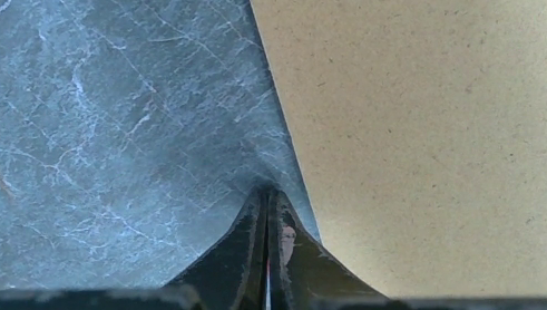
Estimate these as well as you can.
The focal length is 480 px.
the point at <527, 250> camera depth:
16.0 centimeters
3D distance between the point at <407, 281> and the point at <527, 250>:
4.1 centimeters
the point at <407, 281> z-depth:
16.9 centimeters
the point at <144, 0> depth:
11.6 centimeters
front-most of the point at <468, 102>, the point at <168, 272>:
The point at <468, 102>
